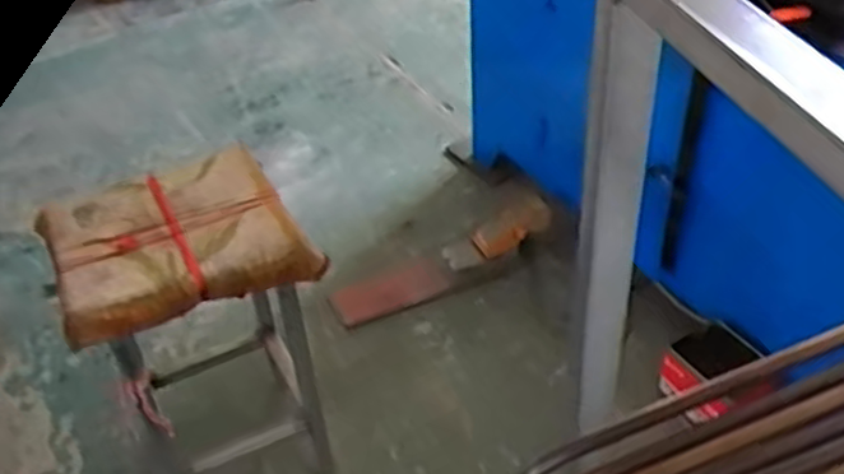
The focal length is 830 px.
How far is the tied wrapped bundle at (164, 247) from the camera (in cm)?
131.7
